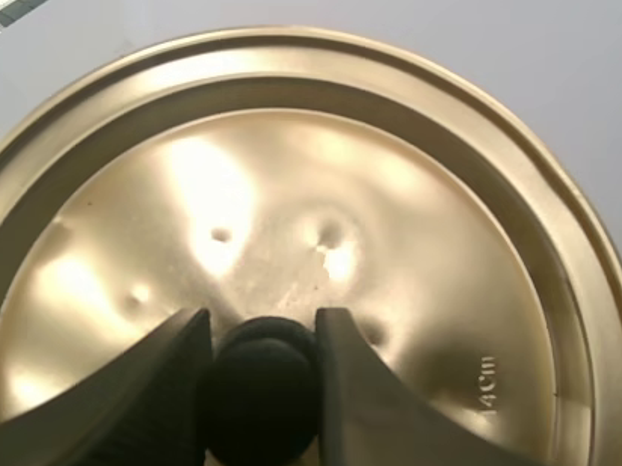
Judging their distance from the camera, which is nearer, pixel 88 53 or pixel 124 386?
pixel 124 386

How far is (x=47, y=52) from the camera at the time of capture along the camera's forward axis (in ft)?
0.987

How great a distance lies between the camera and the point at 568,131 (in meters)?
0.278

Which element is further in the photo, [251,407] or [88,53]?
[88,53]

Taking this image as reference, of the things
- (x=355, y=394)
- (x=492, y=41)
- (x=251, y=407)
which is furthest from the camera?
(x=492, y=41)

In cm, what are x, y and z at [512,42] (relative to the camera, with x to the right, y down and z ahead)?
(10.1, -9.6, 28.6)

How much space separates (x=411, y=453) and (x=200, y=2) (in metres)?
0.287

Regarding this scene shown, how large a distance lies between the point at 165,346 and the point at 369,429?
0.046 m

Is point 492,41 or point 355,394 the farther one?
point 492,41

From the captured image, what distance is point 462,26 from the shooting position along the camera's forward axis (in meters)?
0.289

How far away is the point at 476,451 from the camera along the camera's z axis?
6.8cm

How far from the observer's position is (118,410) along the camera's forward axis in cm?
8.2

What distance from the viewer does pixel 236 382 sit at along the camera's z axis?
116mm

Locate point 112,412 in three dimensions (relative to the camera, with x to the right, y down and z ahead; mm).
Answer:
(-26, 24, 81)

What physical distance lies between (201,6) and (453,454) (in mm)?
286

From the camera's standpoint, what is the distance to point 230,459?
4.55 inches

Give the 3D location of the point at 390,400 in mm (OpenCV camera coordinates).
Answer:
(11, 23, 82)

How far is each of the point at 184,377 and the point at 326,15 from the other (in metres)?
0.235

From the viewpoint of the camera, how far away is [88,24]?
30.3 cm

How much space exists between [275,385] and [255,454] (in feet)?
0.044

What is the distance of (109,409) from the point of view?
0.081 meters

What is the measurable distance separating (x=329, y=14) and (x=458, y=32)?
6.6cm

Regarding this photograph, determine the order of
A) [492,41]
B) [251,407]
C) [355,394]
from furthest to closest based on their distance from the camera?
1. [492,41]
2. [251,407]
3. [355,394]
